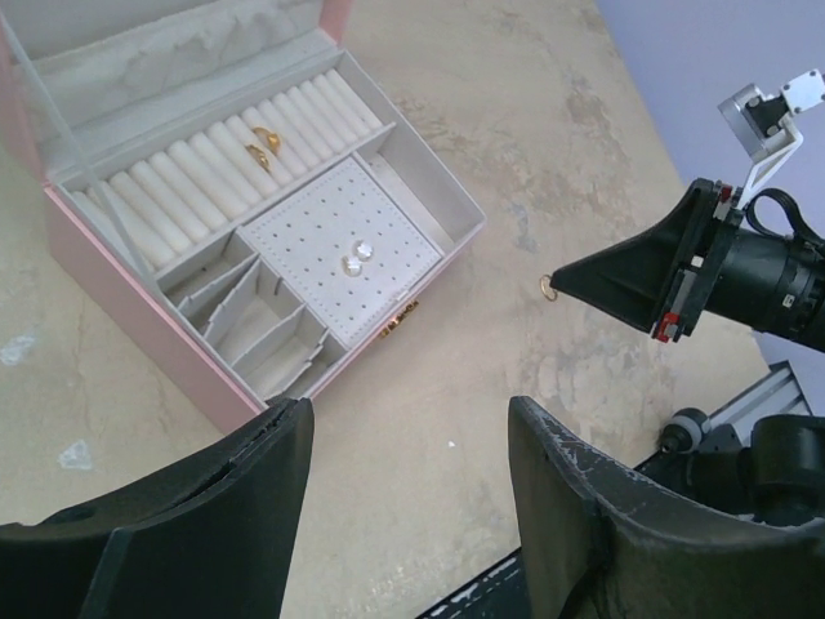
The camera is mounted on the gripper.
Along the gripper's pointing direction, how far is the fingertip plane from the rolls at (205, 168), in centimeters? 20.6 centimeters from the fingertips.
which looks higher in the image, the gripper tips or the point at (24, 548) The gripper tips are higher in the image.
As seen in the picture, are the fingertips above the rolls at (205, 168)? No.
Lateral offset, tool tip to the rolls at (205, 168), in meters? I'd say 0.131 meters to the left.
